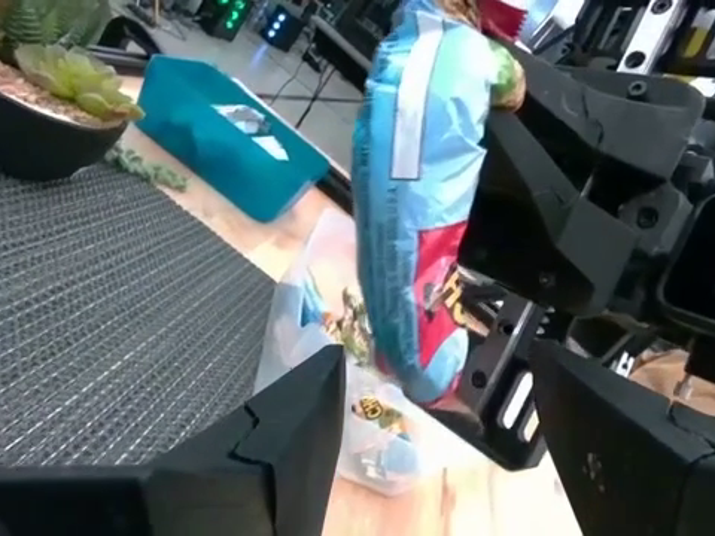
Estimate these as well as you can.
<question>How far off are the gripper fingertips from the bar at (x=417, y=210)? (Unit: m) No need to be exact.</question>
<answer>I'd put it at 0.04 m.</answer>
